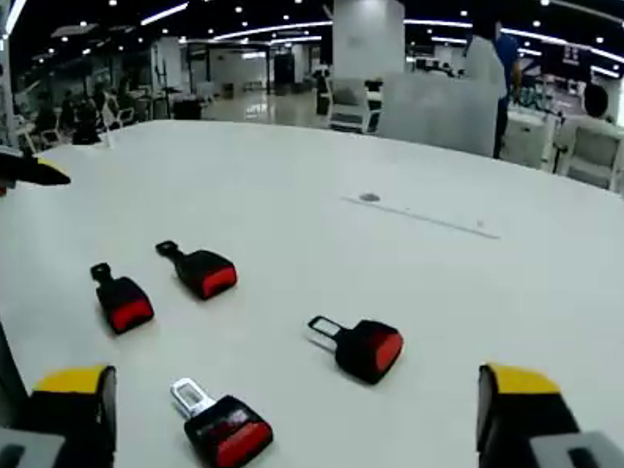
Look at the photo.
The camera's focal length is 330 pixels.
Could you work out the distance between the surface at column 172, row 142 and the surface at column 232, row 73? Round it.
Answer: about 18 feet
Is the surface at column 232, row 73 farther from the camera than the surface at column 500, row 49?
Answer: yes
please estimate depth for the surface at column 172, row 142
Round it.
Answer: about 4 feet
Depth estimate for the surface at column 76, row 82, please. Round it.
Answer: about 15 feet
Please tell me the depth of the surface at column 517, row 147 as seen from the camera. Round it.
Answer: about 8 feet
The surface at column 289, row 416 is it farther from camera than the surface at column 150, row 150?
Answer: no
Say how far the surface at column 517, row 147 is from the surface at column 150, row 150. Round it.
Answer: about 10 feet
